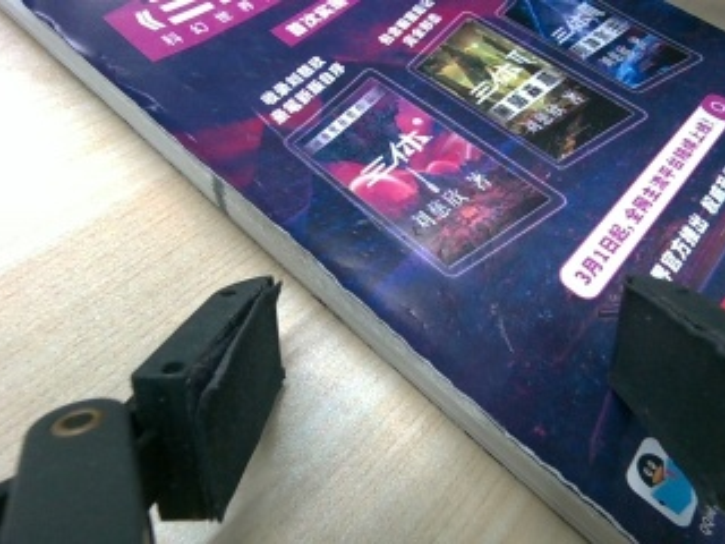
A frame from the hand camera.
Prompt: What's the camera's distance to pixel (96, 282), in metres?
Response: I'd estimate 0.117m.

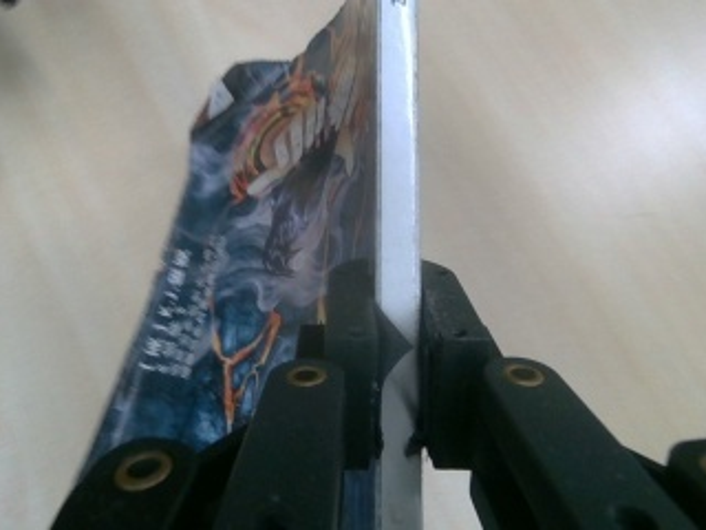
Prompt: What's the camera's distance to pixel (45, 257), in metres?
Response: I'd estimate 0.220m.

